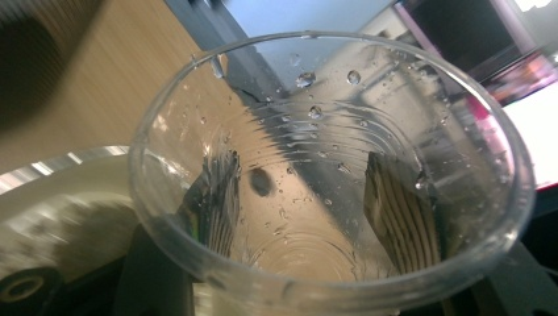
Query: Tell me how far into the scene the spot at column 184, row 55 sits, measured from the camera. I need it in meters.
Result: 0.443 m.
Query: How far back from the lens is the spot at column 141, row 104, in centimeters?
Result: 34.7 cm.
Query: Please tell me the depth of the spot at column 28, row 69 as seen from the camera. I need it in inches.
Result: 10.8 in.
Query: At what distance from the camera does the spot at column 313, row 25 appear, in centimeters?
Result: 162.0 cm.
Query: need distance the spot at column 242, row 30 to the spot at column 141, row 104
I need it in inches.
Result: 65.8 in.
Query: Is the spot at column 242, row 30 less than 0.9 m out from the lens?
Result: No.
